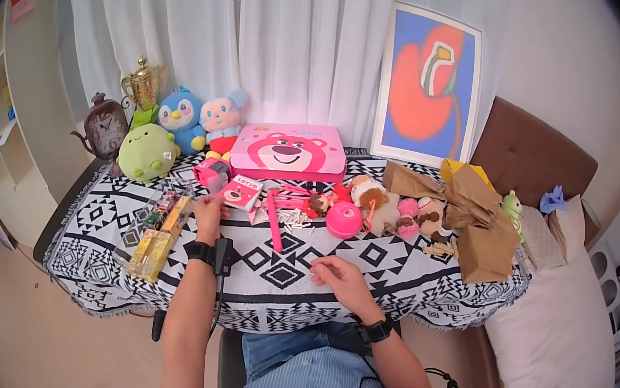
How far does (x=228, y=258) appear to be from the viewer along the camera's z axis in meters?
0.402

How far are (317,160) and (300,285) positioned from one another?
1.066 feet

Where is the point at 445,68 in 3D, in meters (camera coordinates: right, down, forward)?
(0.459, -0.428, 0.625)

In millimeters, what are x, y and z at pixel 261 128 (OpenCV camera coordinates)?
(-154, -209, 729)

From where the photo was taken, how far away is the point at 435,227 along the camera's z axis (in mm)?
514

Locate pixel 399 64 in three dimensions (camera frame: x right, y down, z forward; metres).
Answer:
(0.295, -0.428, 0.659)

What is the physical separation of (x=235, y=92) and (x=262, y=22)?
23.7cm

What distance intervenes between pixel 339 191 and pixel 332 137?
8.70 inches

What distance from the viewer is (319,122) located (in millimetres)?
783

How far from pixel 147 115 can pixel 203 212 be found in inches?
16.10

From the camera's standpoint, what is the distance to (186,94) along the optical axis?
24.65 inches

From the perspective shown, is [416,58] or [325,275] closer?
[325,275]

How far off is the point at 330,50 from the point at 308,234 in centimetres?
51.4

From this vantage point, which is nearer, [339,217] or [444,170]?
[339,217]

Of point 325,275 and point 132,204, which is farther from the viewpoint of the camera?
point 132,204

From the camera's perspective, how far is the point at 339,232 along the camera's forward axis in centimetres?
51.3

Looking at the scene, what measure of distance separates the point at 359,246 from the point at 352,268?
11.9 centimetres

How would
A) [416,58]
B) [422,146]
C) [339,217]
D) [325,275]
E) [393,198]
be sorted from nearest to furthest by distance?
[325,275] → [339,217] → [393,198] → [416,58] → [422,146]

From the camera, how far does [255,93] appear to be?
68.9 centimetres

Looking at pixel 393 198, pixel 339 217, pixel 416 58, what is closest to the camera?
pixel 339 217

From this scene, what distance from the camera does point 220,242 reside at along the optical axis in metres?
0.405

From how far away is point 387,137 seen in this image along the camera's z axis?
750mm

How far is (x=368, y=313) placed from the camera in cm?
35.3
